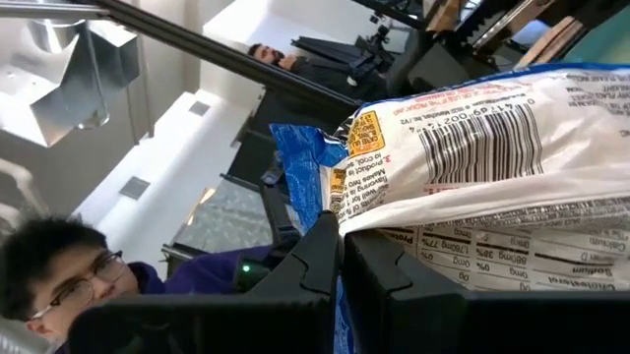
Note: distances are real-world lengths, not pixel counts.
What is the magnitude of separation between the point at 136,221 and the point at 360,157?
3802mm

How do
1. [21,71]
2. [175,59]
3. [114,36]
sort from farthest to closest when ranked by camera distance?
[175,59] → [114,36] → [21,71]

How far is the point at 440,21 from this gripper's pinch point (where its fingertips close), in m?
1.629

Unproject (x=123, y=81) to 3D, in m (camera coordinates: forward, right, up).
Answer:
(2.254, -1.341, 0.670)

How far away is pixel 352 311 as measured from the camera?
0.287 ft

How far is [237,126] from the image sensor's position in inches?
165.54

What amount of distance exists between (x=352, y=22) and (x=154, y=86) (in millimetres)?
2381

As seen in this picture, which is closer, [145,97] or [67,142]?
[67,142]

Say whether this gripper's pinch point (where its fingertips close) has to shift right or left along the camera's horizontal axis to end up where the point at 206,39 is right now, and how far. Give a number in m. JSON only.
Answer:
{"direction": "left", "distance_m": 0.214}

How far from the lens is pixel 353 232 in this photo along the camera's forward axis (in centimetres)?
8.9

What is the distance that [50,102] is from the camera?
70.92 inches

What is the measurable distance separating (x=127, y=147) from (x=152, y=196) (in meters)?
0.681

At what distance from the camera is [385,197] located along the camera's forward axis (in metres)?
0.088

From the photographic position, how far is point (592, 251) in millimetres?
87

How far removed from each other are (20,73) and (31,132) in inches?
12.85

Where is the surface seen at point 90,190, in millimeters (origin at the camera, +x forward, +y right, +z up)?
(3383, -2371, -155)

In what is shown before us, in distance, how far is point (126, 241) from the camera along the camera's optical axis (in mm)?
3264

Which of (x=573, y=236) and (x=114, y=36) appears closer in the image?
(x=573, y=236)

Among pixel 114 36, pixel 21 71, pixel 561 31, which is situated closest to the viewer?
pixel 561 31

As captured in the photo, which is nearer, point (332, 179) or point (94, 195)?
point (332, 179)

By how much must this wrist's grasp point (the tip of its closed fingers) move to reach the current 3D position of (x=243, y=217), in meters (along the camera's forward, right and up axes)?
(2.546, -0.583, -0.329)

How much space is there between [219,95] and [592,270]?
4.674 m

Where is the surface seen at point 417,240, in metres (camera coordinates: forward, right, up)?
(0.090, 0.029, -0.018)

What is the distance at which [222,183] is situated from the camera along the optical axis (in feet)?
9.627

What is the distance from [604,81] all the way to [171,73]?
438.1cm

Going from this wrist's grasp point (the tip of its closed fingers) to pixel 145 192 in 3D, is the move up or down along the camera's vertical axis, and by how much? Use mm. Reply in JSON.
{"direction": "down", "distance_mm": 165}

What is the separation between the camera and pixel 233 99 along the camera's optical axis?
4367 millimetres
